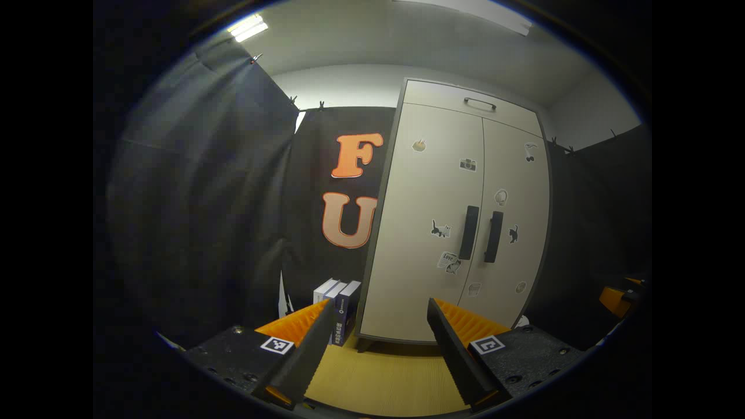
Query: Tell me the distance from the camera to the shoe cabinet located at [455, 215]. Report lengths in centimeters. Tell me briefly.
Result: Its depth is about 46.4 centimetres.
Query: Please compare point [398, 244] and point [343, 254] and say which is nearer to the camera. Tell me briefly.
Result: Point [398, 244], it seems.
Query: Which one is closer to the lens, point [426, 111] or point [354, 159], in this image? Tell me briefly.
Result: Point [426, 111] is nearer.
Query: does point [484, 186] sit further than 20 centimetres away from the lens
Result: yes
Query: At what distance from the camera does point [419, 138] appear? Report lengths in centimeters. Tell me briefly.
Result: Roughly 48.2 centimetres.
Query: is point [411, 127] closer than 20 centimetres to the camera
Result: no
